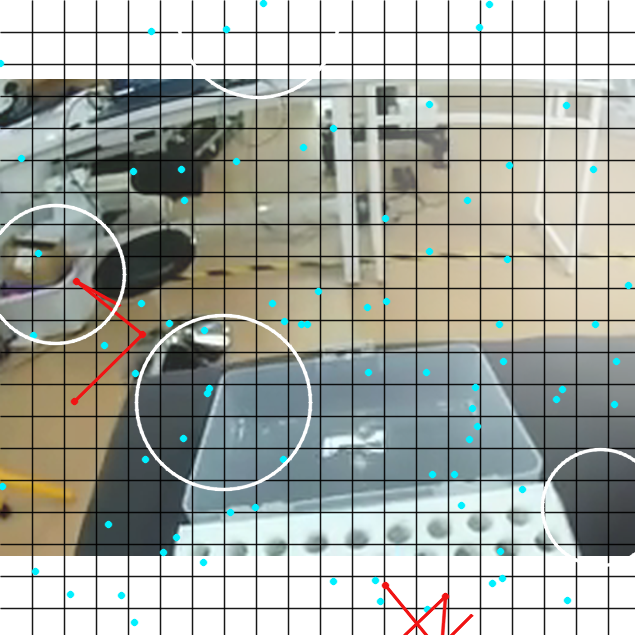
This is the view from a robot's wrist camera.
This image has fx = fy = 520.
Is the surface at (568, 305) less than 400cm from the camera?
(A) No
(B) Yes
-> (B) Yes
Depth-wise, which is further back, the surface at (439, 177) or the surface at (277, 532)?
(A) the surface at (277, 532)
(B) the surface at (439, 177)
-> (B) the surface at (439, 177)
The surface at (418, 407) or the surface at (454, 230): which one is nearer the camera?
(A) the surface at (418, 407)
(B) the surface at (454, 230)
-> (A) the surface at (418, 407)
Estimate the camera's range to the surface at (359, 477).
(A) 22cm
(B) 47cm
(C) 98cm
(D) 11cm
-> (A) 22cm
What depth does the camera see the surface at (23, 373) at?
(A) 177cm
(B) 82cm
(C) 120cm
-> (A) 177cm
